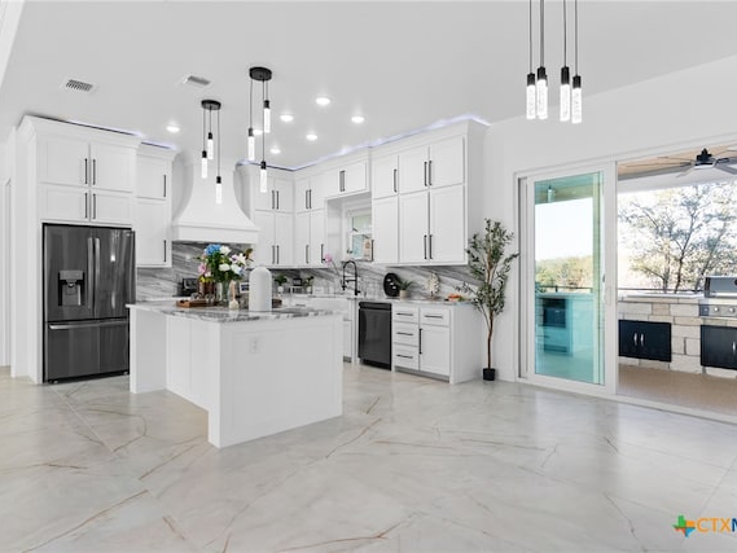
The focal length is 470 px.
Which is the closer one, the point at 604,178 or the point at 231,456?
the point at 231,456

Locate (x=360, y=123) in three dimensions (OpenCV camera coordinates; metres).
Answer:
(-0.08, -1.65, 5.10)

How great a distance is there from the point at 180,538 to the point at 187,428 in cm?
155

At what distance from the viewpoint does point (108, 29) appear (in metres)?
3.11

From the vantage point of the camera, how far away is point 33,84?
13.2ft

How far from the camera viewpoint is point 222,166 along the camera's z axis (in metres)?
6.60

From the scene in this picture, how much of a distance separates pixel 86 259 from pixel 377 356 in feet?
11.1

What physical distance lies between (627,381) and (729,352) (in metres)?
1.20

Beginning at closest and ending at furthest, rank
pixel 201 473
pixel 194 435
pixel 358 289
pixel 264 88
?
pixel 201 473
pixel 194 435
pixel 264 88
pixel 358 289

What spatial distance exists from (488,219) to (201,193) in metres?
3.79

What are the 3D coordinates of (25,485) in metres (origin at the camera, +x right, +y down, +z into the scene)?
(-1.83, 1.11, 2.52)

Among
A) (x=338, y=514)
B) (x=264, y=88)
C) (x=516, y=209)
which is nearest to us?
(x=338, y=514)

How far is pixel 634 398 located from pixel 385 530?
3.12m

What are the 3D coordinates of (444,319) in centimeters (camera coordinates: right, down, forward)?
(81, 45, 500)

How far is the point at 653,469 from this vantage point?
2722mm

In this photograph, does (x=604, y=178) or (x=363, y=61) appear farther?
(x=604, y=178)

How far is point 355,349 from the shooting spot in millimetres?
6020

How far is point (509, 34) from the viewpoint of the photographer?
3219mm

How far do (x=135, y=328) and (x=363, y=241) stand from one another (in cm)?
338

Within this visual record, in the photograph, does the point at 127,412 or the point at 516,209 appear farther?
the point at 516,209

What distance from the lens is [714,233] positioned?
6387 mm

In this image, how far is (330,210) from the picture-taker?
697 centimetres

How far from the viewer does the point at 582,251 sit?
4.59m
